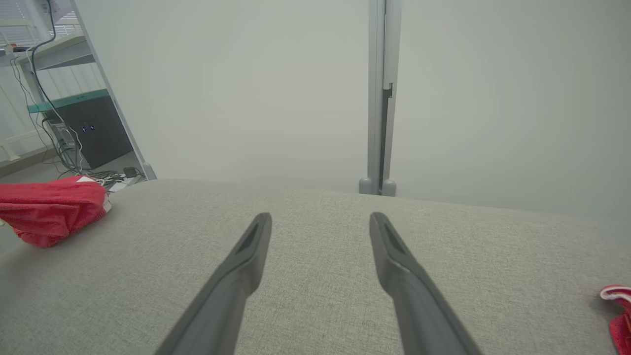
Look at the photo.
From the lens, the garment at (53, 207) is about thirty-five centimetres away.
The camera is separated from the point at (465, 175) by sixty-three centimetres.
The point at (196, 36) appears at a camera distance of sixty-nine centimetres.
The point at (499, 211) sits thirty-six centimetres from the camera.
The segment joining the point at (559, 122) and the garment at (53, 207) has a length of ninety-five centimetres.
